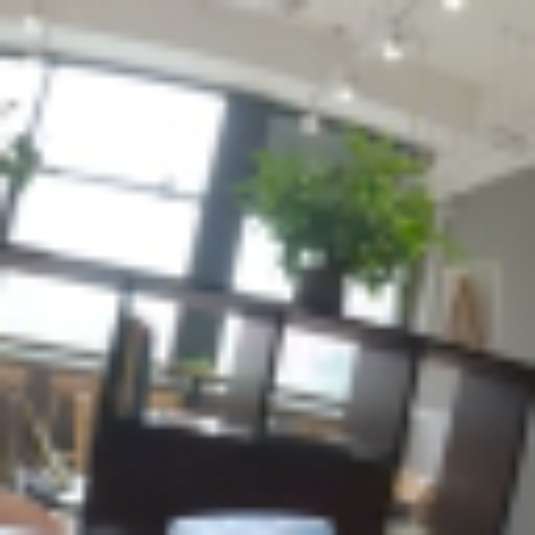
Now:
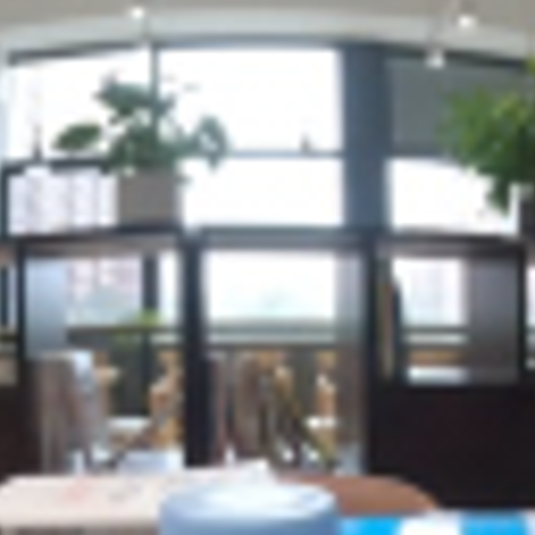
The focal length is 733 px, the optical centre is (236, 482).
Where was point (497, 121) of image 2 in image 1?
[301, 186]
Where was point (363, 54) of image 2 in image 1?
[248, 107]
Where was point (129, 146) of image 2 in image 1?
out of view
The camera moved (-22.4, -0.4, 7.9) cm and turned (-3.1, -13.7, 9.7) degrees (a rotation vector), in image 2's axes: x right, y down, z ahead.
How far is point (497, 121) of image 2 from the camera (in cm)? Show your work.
Same point in image 1: (301, 186)
Lens distortion: too large to triangulate
Estimated depth ≈ 161.0 cm
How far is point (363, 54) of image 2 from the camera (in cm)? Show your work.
Same point in image 1: (248, 107)
Lens distortion: too large to triangulate
Estimated depth ≈ 552.1 cm
